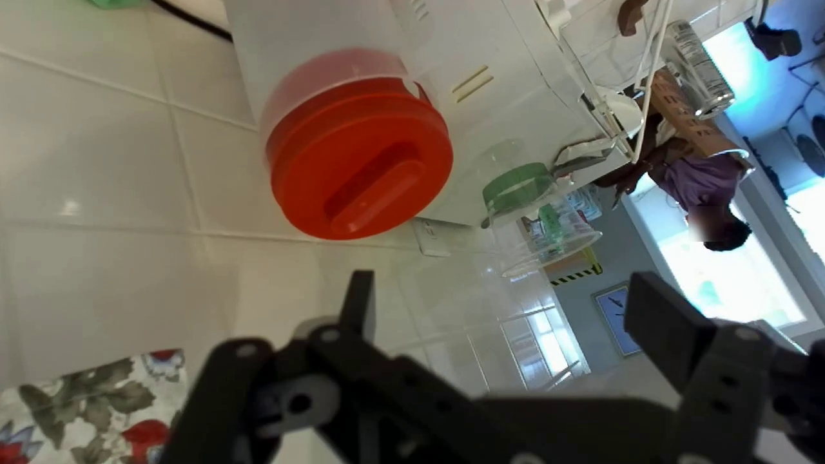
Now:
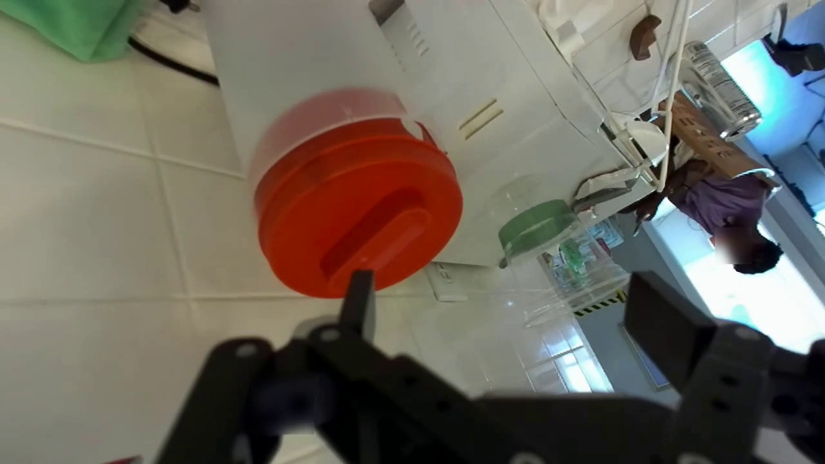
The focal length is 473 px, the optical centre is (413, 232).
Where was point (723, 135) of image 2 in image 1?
[698, 113]
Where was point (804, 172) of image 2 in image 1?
[780, 156]
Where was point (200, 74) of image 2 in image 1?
[210, 27]
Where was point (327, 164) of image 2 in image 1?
[336, 116]
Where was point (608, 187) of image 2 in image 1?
[585, 155]
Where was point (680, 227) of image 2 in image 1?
[658, 204]
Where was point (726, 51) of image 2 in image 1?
[709, 31]
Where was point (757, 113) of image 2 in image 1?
[730, 94]
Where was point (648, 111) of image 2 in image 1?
[632, 86]
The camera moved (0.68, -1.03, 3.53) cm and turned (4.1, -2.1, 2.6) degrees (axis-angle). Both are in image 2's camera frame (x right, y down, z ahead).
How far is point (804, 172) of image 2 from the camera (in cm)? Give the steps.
Same point in image 1: (780, 156)
Lens distortion: small
With the camera's turn undone = (780, 156) rotated by (-4.1, 2.1, -2.6) degrees = (801, 171)
Parallax in x = 801 - 804 = -3 px, too small to triangulate
Estimated depth ≈ 464.7 cm
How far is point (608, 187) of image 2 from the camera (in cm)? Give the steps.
Same point in image 1: (585, 155)
Lens distortion: small
With the camera's turn undone = (585, 155) rotated by (-4.1, 2.1, -2.6) degrees = (600, 180)
Parallax in x = 600 - 608 = -8 px, too small to triangulate
Estimated depth ≈ 45.7 cm
